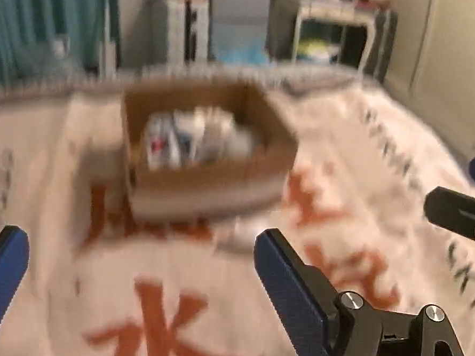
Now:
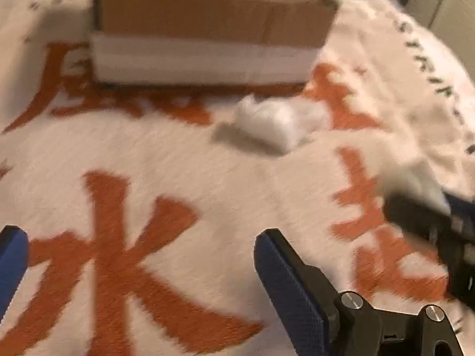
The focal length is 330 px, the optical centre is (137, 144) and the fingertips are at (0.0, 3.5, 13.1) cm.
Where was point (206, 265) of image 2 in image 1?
[215, 330]
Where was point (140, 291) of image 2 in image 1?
[176, 350]
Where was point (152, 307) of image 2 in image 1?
out of view
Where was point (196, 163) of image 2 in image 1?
[204, 268]
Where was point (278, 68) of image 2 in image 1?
[258, 193]
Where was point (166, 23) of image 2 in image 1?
[177, 180]
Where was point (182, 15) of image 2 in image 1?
[188, 179]
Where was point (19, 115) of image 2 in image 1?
[81, 243]
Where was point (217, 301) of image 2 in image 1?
[223, 351]
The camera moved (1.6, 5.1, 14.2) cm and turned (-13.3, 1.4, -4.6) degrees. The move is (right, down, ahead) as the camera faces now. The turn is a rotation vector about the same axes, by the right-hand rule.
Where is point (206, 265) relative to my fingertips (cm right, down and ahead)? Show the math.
Match in image 1: (215, 330)
Lens distortion: too large to triangulate
Estimated depth ~ 20.2 cm
Right of the camera ~ 4.5 cm
Down from the camera ~ 7.9 cm
From the fingertips = (right, down, depth) - fingertips = (4.5, 7.9, 20.2) - (0.0, 3.5, 13.1) = (4.5, 4.4, 7.1) cm
Would the fingertips close on that exact spot? no
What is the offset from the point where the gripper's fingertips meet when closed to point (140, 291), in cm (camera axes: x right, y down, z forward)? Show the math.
Match in image 1: (176, 350)
Lens distortion: too large to triangulate
Estimated depth ~ 19.3 cm
Right of the camera ~ 0.2 cm
Down from the camera ~ 9.3 cm
From the fingertips = (right, down, depth) - fingertips = (0.2, 9.3, 19.3) - (0.0, 3.5, 13.1) = (0.2, 5.8, 6.2) cm
Would the fingertips close on that exact spot? no
